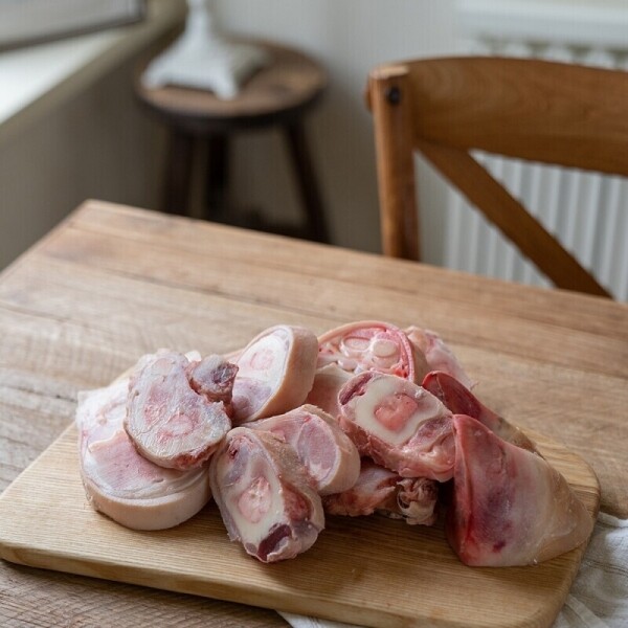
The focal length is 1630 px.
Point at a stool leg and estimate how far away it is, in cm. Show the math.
Position in the image: (307, 181)
Edge pixels: (292, 122), (321, 241)
Apparent span = √((321 − 292)² + (241 − 122)²) = 122 px
True span ≈ 22.0 cm
Distance from the camera = focal length × true span / apparent span = 1630 × 22.0 / 122 = 293.9 cm
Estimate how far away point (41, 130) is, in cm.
283.3
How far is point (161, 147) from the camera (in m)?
3.22
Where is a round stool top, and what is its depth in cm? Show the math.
Position in the image: (252, 97)
Edge pixels: (150, 108), (326, 79)
Apparent span = √((326 − 150)² + (108 − 79)²) = 178 px
True span ≈ 30.1 cm
Distance from the camera = focal length × true span / apparent span = 1630 × 30.1 / 178 = 275.6 cm
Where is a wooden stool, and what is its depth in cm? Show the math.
Position in the image: (233, 116)
Edge pixels: (171, 146), (317, 99)
Apparent span = √((317 − 171)² + (146 − 99)²) = 153 px
True span ≈ 26.3 cm
Distance from the camera = focal length × true span / apparent span = 1630 × 26.3 / 153 = 280.2 cm
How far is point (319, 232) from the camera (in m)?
2.98
